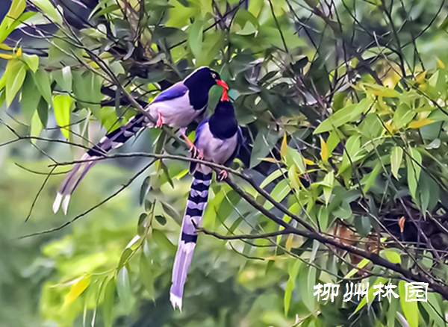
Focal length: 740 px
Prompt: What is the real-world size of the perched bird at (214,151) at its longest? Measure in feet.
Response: 2.0

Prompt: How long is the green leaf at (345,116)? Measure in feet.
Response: 0.5

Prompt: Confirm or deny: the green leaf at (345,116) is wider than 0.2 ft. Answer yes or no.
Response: no

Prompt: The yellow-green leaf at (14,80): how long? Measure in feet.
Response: 0.4

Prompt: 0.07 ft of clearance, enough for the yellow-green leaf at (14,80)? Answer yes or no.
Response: no

